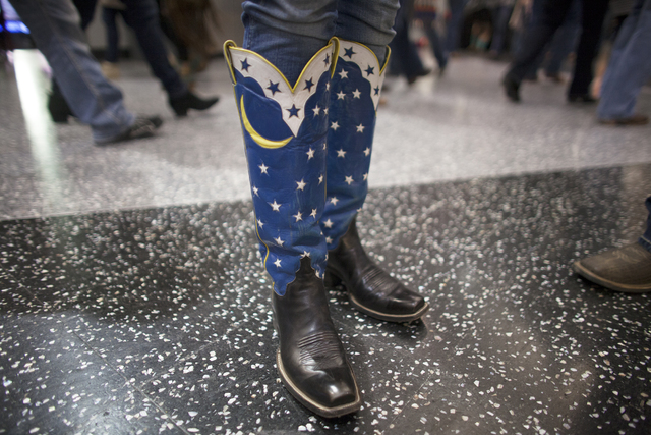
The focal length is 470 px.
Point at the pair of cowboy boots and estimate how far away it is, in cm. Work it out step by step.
Position in the image: (316, 209)
Edges: (313, 56), (332, 414)
Size in pixels = sqrt((332 - 313)^2 + (414 - 56)^2) = 359 px
Actual size ≈ 46.6 cm
Distance = focal length * actual size / size in pixels = 470 * 46.6 / 359 = 61.0 cm
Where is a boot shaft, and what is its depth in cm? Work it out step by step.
Position in the image: (286, 157)
Edges: (270, 63), (284, 291)
Size in pixels = sqrt((284 - 270)^2 + (291 - 63)^2) = 228 px
Actual size ≈ 27.9 cm
Distance = focal length * actual size / size in pixels = 470 * 27.9 / 228 = 57.5 cm
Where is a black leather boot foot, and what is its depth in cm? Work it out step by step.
Position in the image: (312, 348)
Edges: (302, 259), (333, 416)
Size in pixels = sqrt((333 - 302)^2 + (416 - 259)^2) = 160 px
Actual size ≈ 20.5 cm
Distance = focal length * actual size / size in pixels = 470 * 20.5 / 160 = 60.2 cm
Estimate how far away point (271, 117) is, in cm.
56.0
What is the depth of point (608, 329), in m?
0.714
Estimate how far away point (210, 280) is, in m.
0.817
